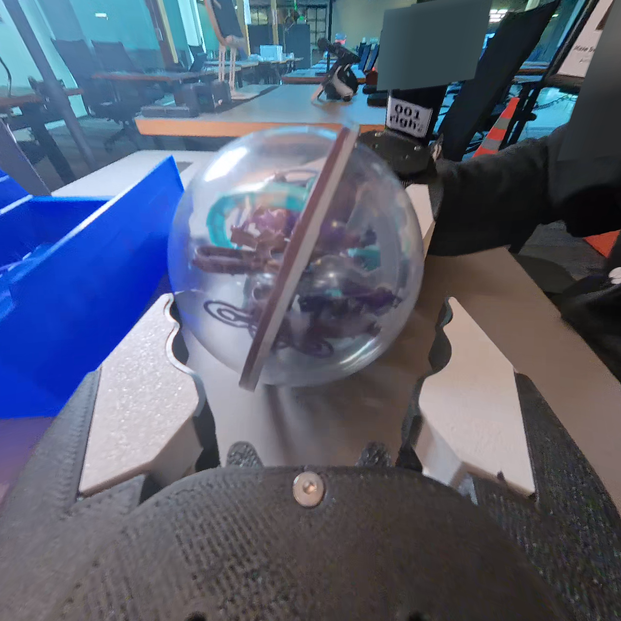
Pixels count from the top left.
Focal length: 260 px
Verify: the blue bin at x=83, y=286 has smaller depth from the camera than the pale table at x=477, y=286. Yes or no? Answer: Yes
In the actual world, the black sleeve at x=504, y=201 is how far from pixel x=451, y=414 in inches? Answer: 14.9 in
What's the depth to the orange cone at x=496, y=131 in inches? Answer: 71.1 in
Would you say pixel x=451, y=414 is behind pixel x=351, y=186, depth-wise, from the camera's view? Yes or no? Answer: No
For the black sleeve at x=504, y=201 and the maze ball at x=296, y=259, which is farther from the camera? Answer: The black sleeve
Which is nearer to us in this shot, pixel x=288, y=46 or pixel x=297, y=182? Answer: Pixel x=297, y=182
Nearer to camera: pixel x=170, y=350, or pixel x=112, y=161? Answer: Pixel x=170, y=350
